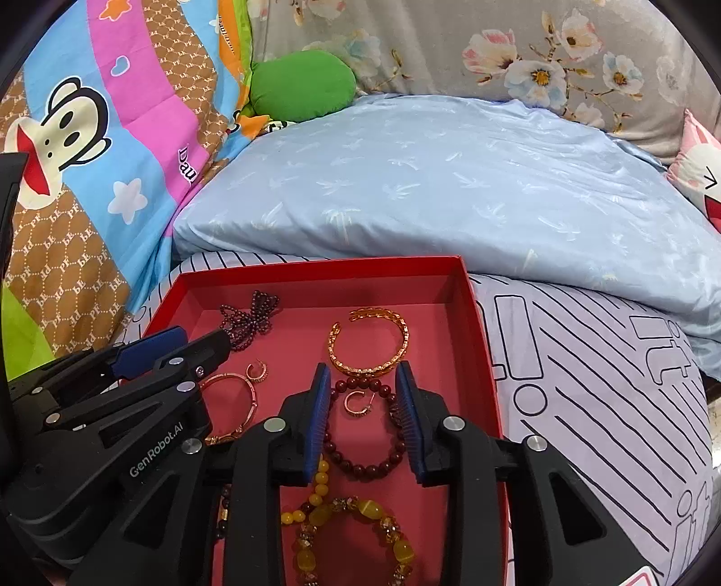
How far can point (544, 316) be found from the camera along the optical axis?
195mm

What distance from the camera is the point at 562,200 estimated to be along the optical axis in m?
0.260

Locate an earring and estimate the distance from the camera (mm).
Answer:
(356, 402), 172 mm

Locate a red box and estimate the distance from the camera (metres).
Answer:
[473, 315], 0.153 metres

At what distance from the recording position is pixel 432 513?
118 millimetres

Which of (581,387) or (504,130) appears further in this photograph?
(504,130)

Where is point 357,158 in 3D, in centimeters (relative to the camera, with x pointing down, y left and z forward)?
(-21.2, 0.6, 37.1)

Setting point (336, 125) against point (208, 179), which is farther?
point (336, 125)

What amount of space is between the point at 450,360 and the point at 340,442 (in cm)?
9.1

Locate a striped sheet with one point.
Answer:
(608, 405)

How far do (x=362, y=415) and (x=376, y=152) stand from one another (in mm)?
373

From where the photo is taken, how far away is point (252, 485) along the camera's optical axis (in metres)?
0.052

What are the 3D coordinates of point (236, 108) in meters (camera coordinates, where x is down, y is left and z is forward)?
(-0.457, 0.294, 0.489)

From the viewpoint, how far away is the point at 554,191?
0.276m

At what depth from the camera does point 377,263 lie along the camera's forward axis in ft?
0.637

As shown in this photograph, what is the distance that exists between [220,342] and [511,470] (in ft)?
0.473

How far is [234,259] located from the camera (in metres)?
0.294

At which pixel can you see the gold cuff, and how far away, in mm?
[370,342], 202 mm

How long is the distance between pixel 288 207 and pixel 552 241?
273 millimetres

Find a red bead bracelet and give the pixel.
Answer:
[367, 464]

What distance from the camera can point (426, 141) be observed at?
0.408m

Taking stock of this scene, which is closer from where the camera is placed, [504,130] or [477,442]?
[477,442]
